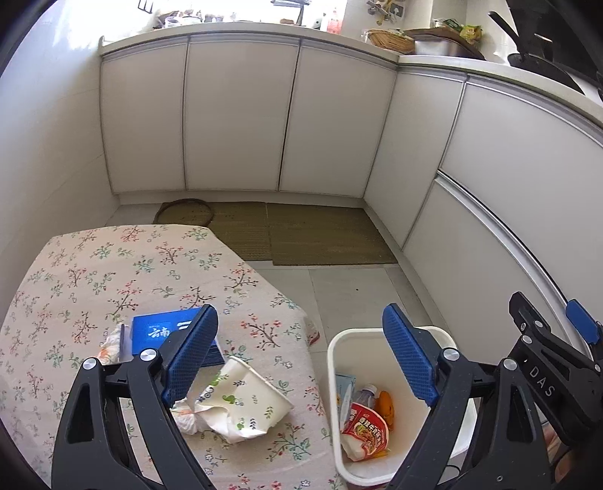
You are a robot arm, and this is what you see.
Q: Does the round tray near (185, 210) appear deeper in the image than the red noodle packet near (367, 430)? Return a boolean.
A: True
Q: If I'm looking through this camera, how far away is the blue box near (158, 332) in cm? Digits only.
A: 22
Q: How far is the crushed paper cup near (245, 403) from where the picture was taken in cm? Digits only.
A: 19
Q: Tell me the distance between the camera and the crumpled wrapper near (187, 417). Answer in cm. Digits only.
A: 17
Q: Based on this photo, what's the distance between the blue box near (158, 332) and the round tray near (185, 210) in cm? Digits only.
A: 80
